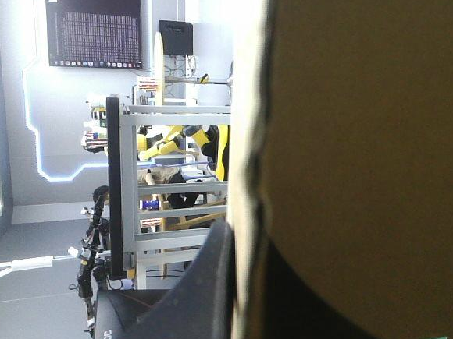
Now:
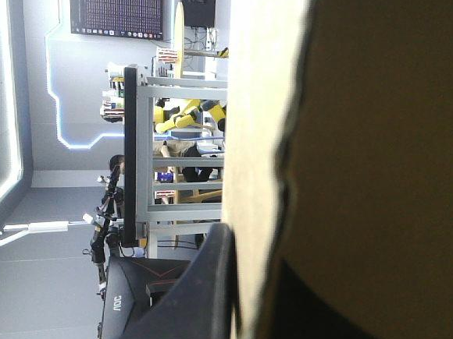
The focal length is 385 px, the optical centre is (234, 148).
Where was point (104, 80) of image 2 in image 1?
[85, 111]
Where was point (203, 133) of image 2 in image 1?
[187, 159]
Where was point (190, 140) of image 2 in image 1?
[174, 166]
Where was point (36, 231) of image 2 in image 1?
[19, 268]
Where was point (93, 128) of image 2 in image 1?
[74, 159]
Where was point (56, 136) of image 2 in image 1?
[36, 170]
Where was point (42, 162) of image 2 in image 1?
[23, 197]
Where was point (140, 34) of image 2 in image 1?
[119, 64]
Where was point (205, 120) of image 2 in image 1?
[188, 145]
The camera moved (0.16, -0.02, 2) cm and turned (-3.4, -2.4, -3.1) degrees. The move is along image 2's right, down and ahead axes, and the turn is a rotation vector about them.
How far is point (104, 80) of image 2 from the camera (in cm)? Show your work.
Match in image 1: (85, 111)
Lens distortion: small
Corrected for the turn = (85, 111) rotated by (3.4, 2.4, 3.1) degrees = (105, 81)
Shift in x = 105 - 104 = 1 px, too small to triangulate
Depth: about 681.1 cm
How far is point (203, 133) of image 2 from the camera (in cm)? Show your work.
Match in image 1: (187, 159)
Lens distortion: small
Corrected for the turn = (187, 159) rotated by (3.4, 2.4, 3.1) degrees = (203, 134)
Shift in y = 134 - 133 = 1 px, too small to triangulate
Depth: about 497.1 cm
